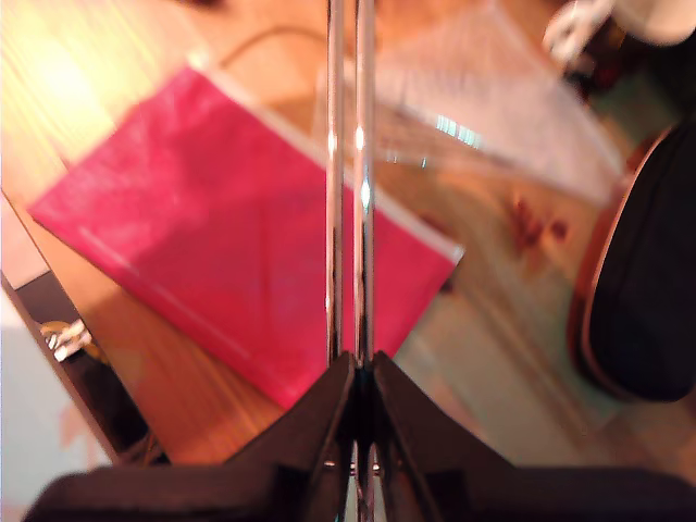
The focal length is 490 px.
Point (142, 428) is zero centimetres above the table.
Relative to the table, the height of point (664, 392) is four centimetres.
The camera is thirty-five centimetres above the table.
